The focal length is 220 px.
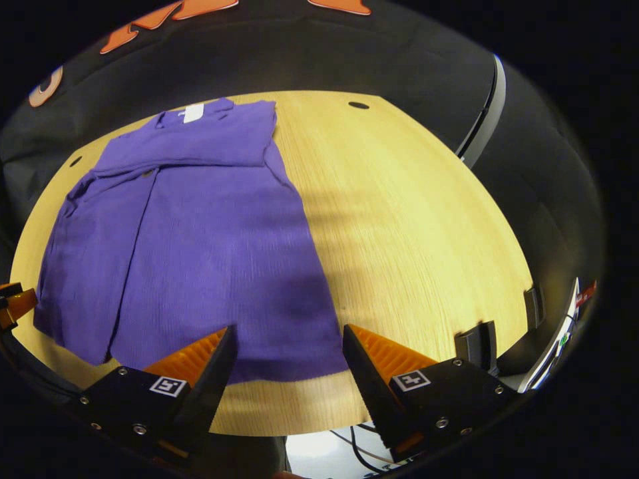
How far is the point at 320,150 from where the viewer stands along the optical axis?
29.9 centimetres

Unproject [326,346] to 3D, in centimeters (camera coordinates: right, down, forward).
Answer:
(0.9, 9.5, 15.0)

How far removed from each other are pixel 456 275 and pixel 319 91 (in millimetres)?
630

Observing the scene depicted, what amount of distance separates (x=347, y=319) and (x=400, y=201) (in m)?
0.176

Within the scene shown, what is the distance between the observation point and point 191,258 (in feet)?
0.551

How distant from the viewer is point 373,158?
305 millimetres

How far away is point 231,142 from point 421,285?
0.314 meters

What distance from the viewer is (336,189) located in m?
0.253

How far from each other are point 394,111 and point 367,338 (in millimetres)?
612

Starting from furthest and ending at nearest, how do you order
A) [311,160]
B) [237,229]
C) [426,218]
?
1. [311,160]
2. [426,218]
3. [237,229]

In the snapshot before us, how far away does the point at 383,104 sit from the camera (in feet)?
1.619

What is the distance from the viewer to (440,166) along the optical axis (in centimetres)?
33.0

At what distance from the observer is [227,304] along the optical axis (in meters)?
0.154

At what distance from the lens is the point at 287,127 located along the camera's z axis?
0.334 metres

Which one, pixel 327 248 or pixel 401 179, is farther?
pixel 401 179

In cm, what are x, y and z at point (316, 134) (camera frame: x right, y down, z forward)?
(0.2, -20.3, 32.7)

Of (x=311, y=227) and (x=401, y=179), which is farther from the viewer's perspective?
(x=401, y=179)

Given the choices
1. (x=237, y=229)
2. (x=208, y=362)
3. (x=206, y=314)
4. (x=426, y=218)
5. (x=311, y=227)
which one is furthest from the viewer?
(x=426, y=218)

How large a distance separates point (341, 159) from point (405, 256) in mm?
178

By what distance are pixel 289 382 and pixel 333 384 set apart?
0.036m

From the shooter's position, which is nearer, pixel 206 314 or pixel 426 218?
pixel 206 314

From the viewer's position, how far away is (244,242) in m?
0.187

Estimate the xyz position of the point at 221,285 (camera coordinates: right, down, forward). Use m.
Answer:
(-0.081, 0.044, 0.161)
